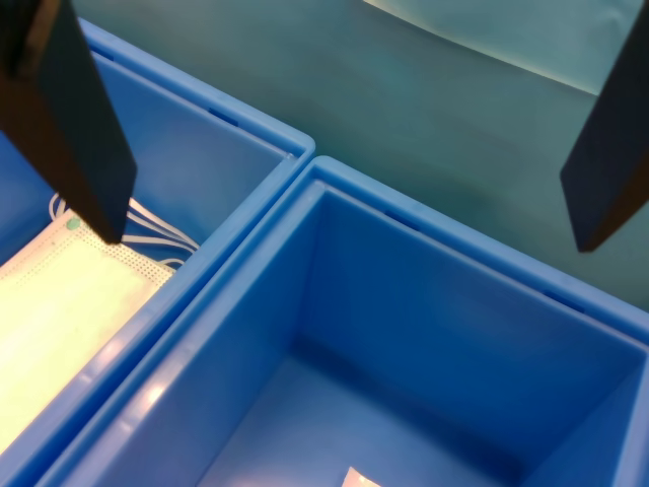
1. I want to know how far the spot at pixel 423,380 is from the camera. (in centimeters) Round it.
It's 31cm away.
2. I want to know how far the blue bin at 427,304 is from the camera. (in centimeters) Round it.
It's 27cm away.
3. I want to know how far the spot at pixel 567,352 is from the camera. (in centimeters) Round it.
It's 25cm away.
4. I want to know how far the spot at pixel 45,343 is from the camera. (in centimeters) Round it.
It's 31cm away.
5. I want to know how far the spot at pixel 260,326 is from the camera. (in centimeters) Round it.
It's 27cm away.
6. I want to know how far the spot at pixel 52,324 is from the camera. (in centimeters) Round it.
It's 32cm away.
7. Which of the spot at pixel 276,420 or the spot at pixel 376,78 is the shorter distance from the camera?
The spot at pixel 276,420, it seems.
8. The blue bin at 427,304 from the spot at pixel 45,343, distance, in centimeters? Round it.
approx 19cm
